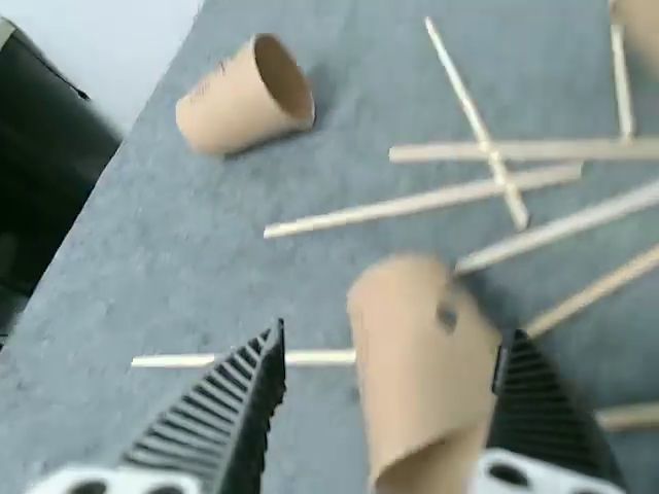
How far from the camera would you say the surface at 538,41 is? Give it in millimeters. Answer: The depth is 299mm.
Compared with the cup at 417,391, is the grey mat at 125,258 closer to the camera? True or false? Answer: false
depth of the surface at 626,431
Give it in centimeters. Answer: Maybe 19.2cm.
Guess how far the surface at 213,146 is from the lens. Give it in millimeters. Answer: 371mm.
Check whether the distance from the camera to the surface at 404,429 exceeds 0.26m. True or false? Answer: false
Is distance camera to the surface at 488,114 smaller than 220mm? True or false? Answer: false
